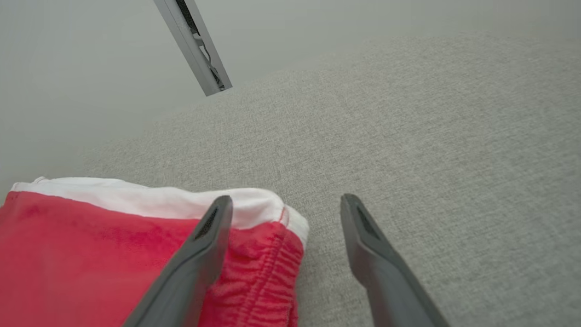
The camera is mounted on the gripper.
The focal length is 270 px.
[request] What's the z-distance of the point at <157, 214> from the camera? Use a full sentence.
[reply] The camera sees the point at <157, 214> at a depth of 14.7 centimetres.
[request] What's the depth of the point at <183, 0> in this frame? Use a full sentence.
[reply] The point at <183, 0> appears at a camera distance of 46.4 centimetres.
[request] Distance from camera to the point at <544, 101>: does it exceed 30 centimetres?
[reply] No
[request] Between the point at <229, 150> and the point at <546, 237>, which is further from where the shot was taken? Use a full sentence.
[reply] Between the point at <546, 237> and the point at <229, 150>, the more distant from the lens is the point at <229, 150>.
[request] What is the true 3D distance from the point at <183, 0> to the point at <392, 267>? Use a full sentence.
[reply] The vector from the point at <183, 0> to the point at <392, 267> has a length of 54.9 centimetres.
